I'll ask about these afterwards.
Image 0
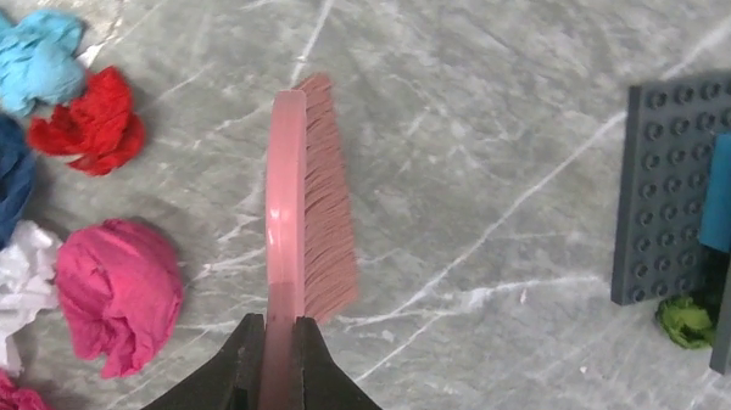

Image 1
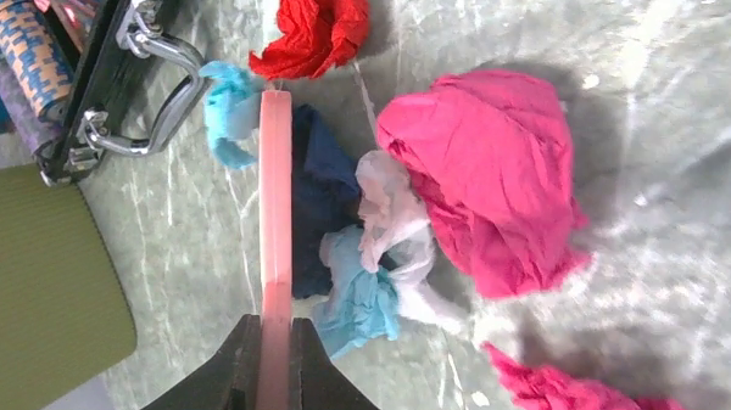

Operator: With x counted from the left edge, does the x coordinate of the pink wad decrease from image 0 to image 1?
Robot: no
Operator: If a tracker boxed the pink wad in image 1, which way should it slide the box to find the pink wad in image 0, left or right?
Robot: left
